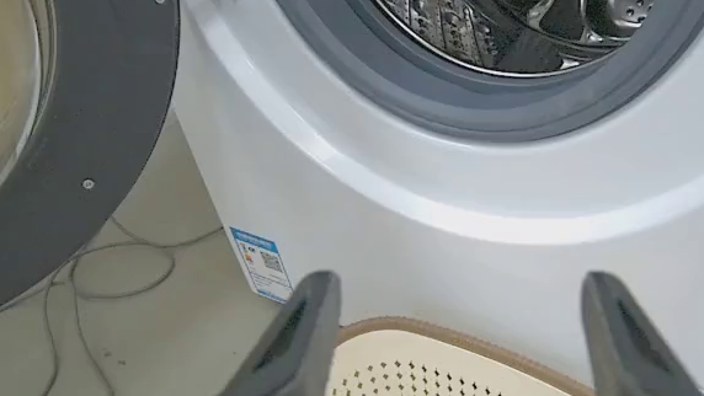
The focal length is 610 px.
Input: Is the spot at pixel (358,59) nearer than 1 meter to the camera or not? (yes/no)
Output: yes
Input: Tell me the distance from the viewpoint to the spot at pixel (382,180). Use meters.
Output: 0.537
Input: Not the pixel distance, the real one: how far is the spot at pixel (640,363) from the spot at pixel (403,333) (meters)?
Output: 0.460
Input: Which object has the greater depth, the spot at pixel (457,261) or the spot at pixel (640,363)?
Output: spot at pixel (457,261)
